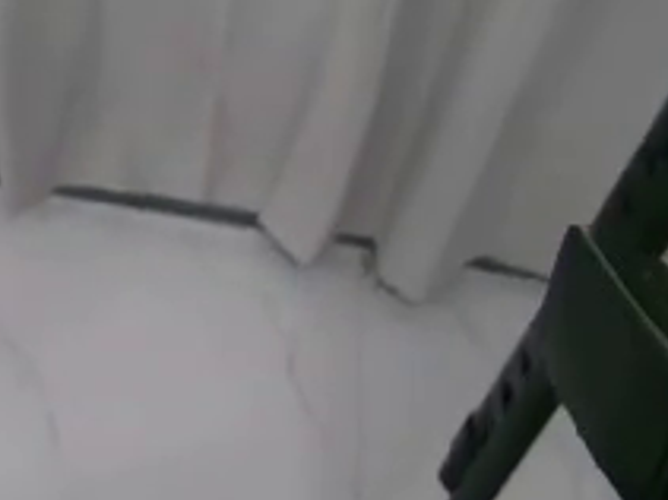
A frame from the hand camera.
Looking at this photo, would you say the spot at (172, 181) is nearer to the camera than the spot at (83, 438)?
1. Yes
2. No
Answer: 2
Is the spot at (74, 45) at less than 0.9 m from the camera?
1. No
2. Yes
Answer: 1
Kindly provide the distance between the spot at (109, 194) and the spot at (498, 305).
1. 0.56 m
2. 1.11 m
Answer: 1
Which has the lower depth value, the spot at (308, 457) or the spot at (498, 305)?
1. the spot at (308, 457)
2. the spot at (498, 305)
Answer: 1
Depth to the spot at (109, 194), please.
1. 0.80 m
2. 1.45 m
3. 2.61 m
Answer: 2
